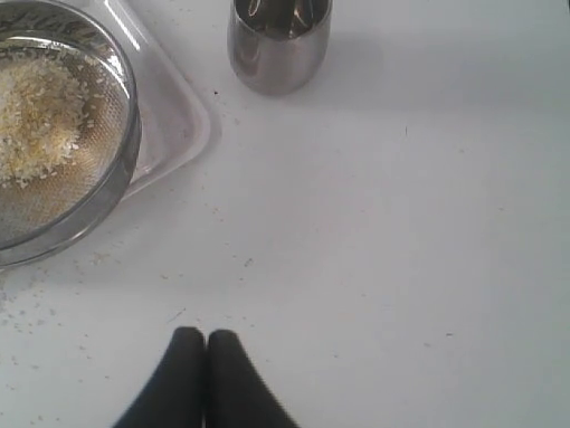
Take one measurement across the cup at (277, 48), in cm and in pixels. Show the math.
Real span ≈ 7.5 cm
Edge pixels: (228, 48), (326, 48)
Span in pixels = 326 - 228 = 98 px
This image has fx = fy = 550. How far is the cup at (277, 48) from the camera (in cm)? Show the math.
Distance from the camera = focal length * real span / span in pixels = 550 * 7.5 / 98 = 42.1 cm
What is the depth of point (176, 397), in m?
0.09
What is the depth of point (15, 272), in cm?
41.7
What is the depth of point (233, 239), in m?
0.41
